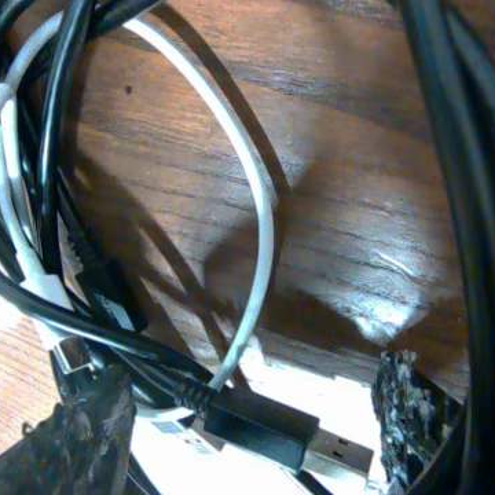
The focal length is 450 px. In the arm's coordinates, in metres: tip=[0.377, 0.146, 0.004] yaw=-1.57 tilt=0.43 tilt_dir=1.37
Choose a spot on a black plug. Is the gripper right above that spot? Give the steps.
Black plug: at (263, 429)
Spot straight below the gripper: (255, 391)
Offset right in the picture ≈ 0.004 m
Offset up in the picture ≈ -0.005 m
Picture right, in the arm's axes = (cos(yaw), sin(yaw)) = (cos(-1.57), sin(-1.57)) = (0.001, -1.000)
Picture up, in the arm's axes = (-sin(yaw), cos(yaw)) = (1.000, 0.001)
Move = offset right · picture right + offset up · picture up = 0.004 · (0.001, -1.000) + (-0.005) · (1.000, 0.001) = (-0.005, -0.004) m
Target = tip + move = (0.377, 0.146) + (-0.005, -0.004) = (0.372, 0.142) m
Length of the move = √((-0.005)² + (-0.004)²) = 0.006 m
Lined up (within 0.02 m)? 0.006 < 0.02, so yes
